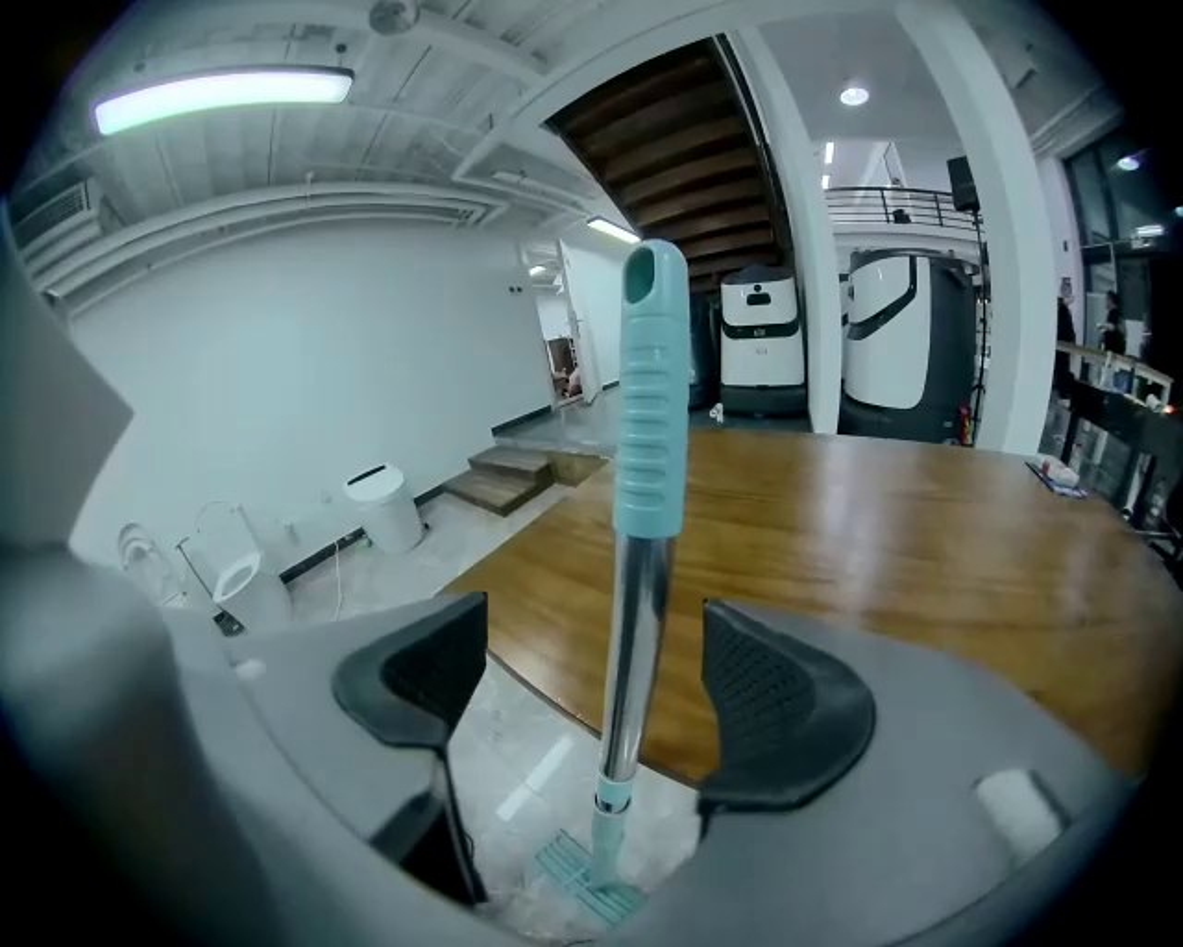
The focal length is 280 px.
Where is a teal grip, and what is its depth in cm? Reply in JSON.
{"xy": [655, 330], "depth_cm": 7.5}
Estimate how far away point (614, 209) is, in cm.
269.8
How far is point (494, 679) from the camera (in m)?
0.813
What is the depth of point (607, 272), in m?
3.843
